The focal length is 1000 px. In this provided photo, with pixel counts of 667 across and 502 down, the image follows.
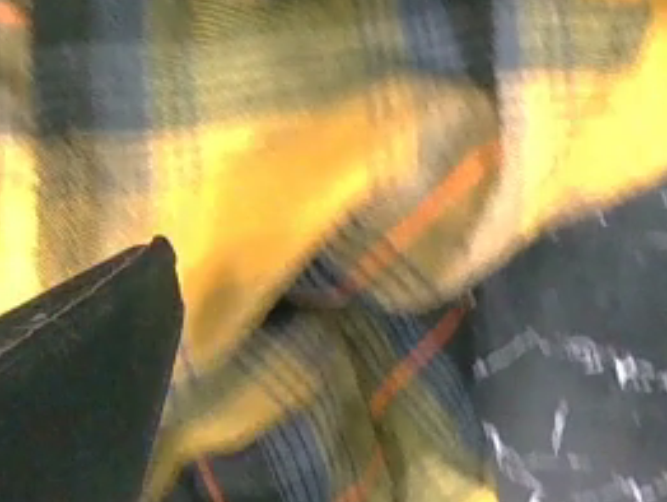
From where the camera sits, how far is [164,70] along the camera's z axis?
18.5 centimetres

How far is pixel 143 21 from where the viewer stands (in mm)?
184

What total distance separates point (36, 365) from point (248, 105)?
0.287 ft

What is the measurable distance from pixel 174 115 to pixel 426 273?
0.197 ft

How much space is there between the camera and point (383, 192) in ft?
0.64

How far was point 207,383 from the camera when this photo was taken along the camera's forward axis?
8.26 inches

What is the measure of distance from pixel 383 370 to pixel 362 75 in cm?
8.8

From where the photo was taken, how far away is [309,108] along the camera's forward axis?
19.1 cm

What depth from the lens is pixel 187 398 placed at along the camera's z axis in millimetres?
210

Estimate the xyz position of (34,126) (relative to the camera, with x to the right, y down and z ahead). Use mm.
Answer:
(-51, -22, 181)

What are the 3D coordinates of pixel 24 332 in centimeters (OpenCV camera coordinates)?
(-3.3, 0.9, 11.5)

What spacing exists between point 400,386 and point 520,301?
0.168ft

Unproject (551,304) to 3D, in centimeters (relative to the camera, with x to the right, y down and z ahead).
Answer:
(6.3, 1.6, 28.7)

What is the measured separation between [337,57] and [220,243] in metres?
0.04

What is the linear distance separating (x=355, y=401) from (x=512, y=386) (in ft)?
0.24

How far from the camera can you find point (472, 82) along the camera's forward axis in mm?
192

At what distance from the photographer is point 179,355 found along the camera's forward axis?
19.3 cm

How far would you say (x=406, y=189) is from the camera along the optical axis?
0.640ft
